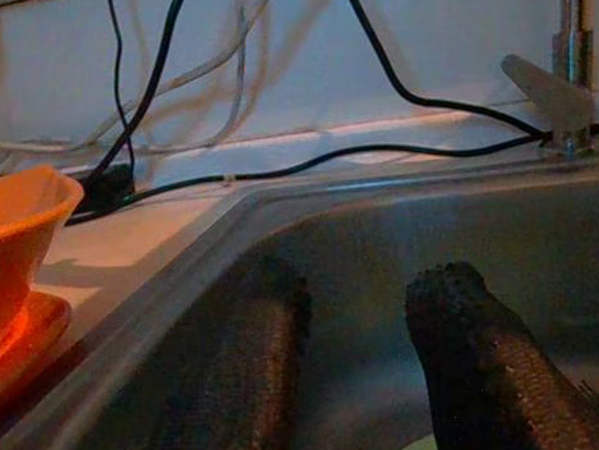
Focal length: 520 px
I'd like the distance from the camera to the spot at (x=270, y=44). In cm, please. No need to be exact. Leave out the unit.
46
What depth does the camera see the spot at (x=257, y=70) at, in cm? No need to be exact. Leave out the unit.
48
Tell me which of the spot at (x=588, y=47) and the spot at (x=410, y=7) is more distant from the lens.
spot at (x=410, y=7)
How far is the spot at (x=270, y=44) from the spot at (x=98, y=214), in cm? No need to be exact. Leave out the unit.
23
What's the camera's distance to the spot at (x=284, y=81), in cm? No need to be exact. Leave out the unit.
48
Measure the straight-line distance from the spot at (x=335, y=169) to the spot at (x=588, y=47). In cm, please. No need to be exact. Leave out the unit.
22
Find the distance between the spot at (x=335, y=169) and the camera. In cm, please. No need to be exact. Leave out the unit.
48
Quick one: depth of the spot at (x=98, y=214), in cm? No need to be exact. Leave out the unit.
50
